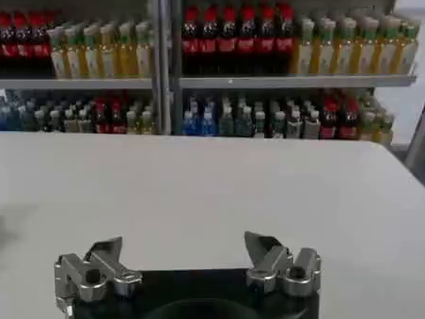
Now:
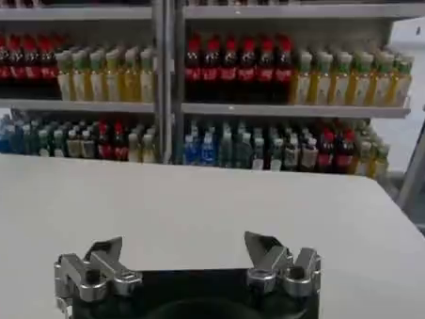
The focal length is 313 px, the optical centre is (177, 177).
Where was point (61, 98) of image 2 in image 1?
[56, 76]
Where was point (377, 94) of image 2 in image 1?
[382, 62]
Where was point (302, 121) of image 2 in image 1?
[304, 93]
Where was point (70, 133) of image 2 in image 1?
[66, 112]
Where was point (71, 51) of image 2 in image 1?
[64, 27]
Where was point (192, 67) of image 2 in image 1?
[189, 39]
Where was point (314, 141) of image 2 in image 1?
[317, 113]
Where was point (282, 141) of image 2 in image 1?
[284, 114]
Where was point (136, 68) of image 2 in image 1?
[132, 42]
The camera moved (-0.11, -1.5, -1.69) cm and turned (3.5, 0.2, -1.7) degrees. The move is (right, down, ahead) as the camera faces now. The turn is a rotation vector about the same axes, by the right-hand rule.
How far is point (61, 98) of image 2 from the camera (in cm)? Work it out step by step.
Match in image 1: (56, 76)
Lens distortion: small
Without the rotation = (56, 76) rotated by (-3.5, -0.2, 1.7) degrees = (60, 93)
Shift in y = 93 - 98 = -5 px, too small to triangulate
Depth ≈ 136.5 cm
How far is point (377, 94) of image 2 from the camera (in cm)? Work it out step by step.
Match in image 1: (382, 62)
Lens distortion: small
Without the rotation = (382, 62) rotated by (-3.5, -0.2, 1.7) degrees = (379, 89)
Shift in y = 89 - 94 = -5 px, too small to triangulate
Depth ≈ 118.7 cm
